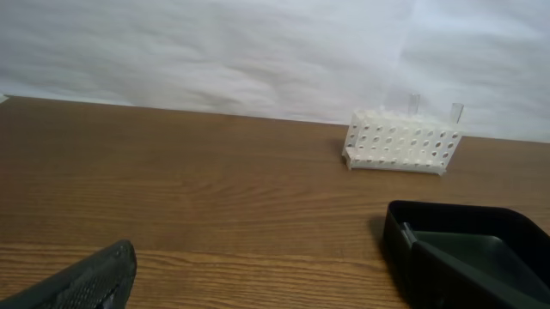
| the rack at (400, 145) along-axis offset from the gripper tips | 0.361 m |
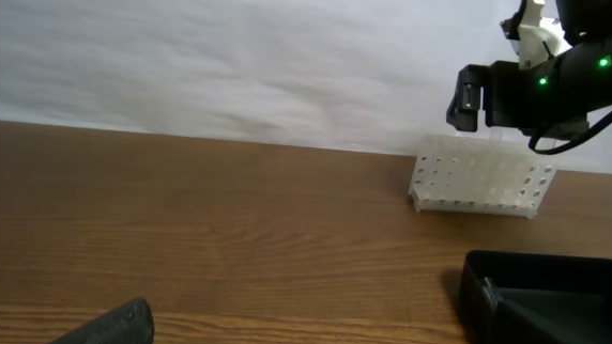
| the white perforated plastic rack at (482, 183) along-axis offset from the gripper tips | 0.362 m |
